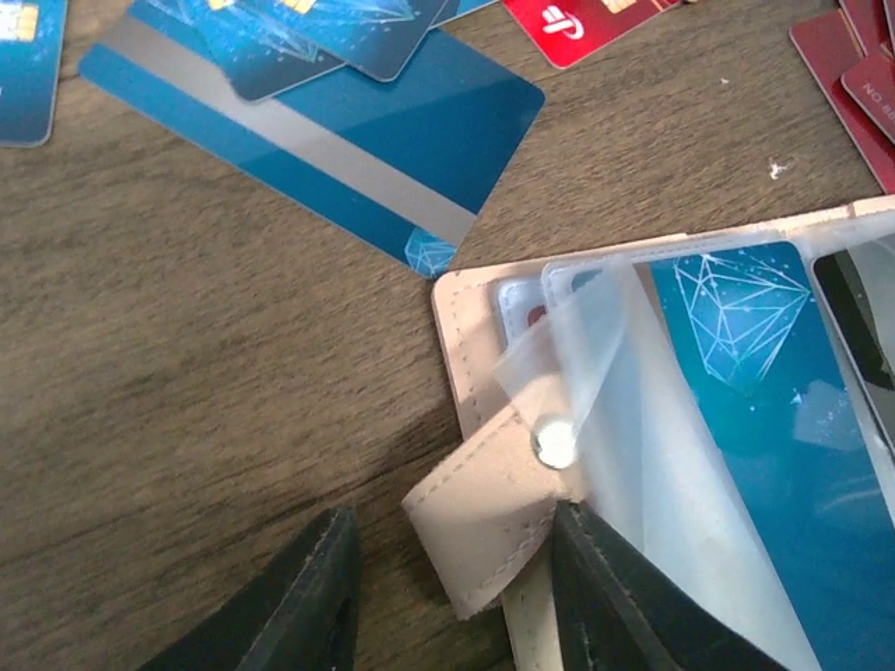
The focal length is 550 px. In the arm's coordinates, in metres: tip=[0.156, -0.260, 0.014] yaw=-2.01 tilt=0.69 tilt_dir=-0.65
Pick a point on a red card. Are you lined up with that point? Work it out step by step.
Red card: at (825, 41)
Spot straight below the gripper: (456, 539)
Error right in the image ≈ 0.100 m
Error up in the image ≈ 0.120 m
Image right, in the arm's axes = (cos(yaw), sin(yaw)) = (cos(-2.01), sin(-2.01)) = (-0.425, -0.905)
Image up, in the arm's axes = (-sin(yaw), cos(yaw)) = (0.905, -0.425)
Move = error right × image right + error up × image up = 0.100 × (-0.425, -0.905) + 0.120 × (0.905, -0.425) = (0.066, -0.142) m
New position = tip + move = (0.156, -0.260) + (0.066, -0.142) = (0.222, -0.402) m
Distance to move = √(0.066² + (-0.142)²) = 0.157 m
Lined up (within 0.02 m)? 0.157 ≥ 0.02, so no
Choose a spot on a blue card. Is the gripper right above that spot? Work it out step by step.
Blue card: at (32, 27)
Spot straight below the gripper: (456, 539)
Error right in the image ≈ -0.085 m
Error up in the image ≈ 0.098 m
Image right, in the arm's axes = (cos(yaw), sin(yaw)) = (cos(-2.01), sin(-2.01)) = (-0.425, -0.905)
Image up, in the arm's axes = (-sin(yaw), cos(yaw)) = (0.905, -0.425)
Move = error right × image right + error up × image up = -0.085 × (-0.425, -0.905) + 0.098 × (0.905, -0.425) = (0.125, 0.035) m
New position = tip + move = (0.156, -0.260) + (0.125, 0.035) = (0.281, -0.225) m
Distance to move = √(0.125² + 0.035²) = 0.130 m
Lined up (within 0.02 m)? 0.130 ≥ 0.02, so no
